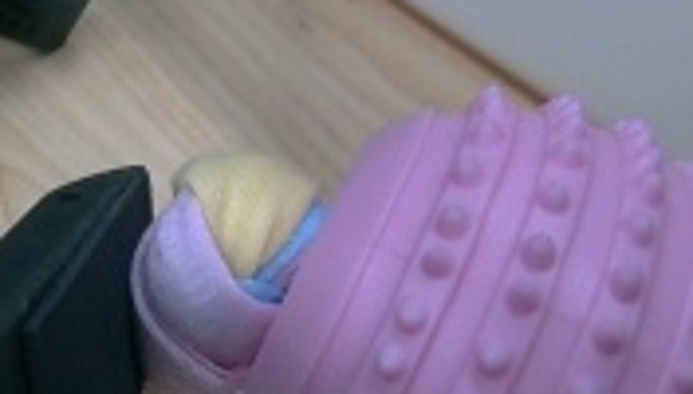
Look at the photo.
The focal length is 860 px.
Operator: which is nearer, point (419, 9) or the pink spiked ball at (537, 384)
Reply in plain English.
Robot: In the depth comparison of point (419, 9) and the pink spiked ball at (537, 384), the closer one is the pink spiked ball at (537, 384).
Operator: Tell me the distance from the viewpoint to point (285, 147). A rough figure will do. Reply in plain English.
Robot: The depth of point (285, 147) is 10 in.
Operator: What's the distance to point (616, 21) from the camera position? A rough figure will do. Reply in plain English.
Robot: Along the camera's viewing axis, point (616, 21) is 8 in out.
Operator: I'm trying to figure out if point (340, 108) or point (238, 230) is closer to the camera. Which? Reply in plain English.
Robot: Of the two, point (340, 108) and point (238, 230), the one nearest the camera is point (238, 230).
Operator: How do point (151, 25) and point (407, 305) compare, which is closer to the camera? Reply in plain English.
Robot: Between point (407, 305) and point (151, 25), the nearer to the camera turns out to be point (407, 305).
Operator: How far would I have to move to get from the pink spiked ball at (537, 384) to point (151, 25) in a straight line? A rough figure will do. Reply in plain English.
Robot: The estimated distance from point (151, 25) to the pink spiked ball at (537, 384) is 10 in.
